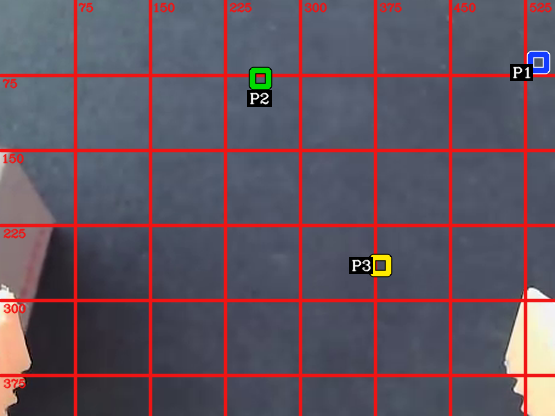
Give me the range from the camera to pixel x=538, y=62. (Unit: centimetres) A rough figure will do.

41cm.

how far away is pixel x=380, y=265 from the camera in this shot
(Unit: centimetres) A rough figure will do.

35cm.

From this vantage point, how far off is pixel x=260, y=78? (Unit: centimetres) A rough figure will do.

39cm.

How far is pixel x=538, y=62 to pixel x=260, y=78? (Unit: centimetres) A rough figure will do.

19cm.

